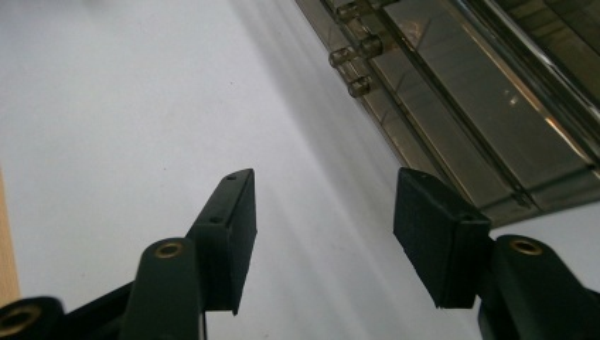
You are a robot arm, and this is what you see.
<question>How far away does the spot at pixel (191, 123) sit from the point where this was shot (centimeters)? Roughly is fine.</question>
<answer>Around 21cm.</answer>
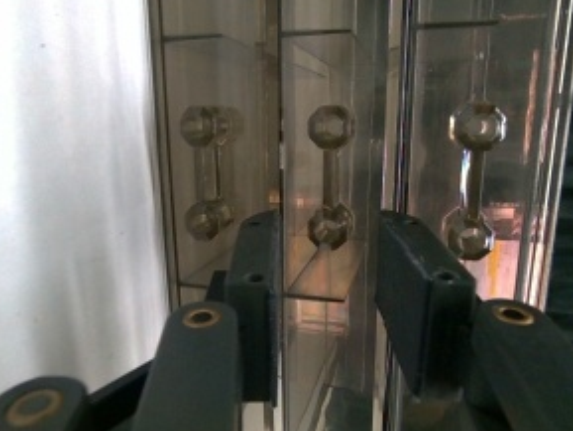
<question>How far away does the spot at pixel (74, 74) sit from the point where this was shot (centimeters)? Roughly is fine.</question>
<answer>Around 10cm.</answer>
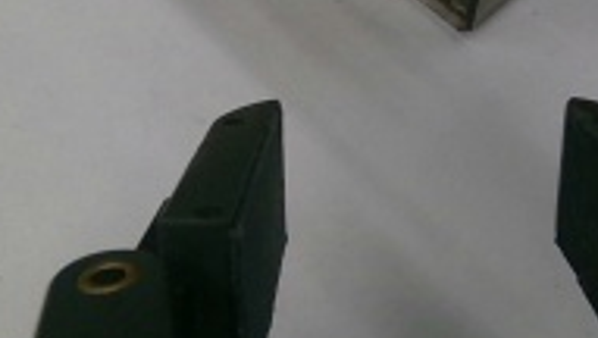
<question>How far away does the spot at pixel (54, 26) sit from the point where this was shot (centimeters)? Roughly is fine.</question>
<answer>Around 17cm.</answer>
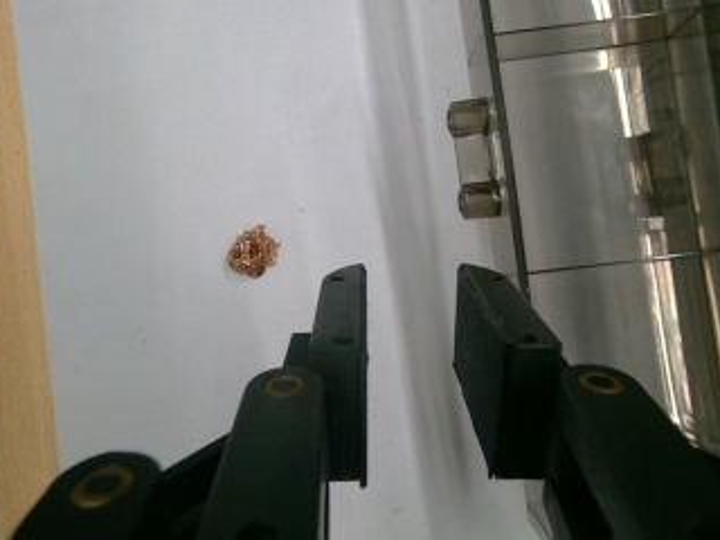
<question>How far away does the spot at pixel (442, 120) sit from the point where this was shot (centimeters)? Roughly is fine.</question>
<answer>Around 19cm.</answer>
